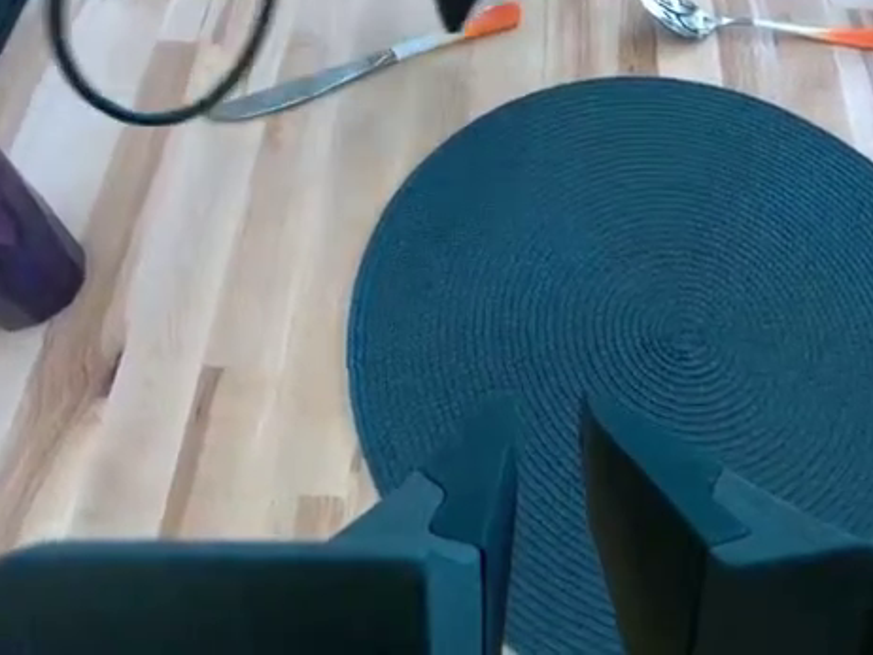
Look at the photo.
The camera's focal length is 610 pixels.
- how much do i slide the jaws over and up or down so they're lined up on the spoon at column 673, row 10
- Right: 11.7 centimeters / up: 11.9 centimeters
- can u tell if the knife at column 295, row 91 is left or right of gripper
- Left
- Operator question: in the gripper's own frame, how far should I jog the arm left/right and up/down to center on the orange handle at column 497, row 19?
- Left: 1.3 centimeters / up: 11.0 centimeters
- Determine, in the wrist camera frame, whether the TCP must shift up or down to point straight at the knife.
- Up
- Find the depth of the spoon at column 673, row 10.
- 45.2 centimeters
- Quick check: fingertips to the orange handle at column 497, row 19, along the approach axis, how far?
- 39.3 centimeters
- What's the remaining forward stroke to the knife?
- 34.2 centimeters
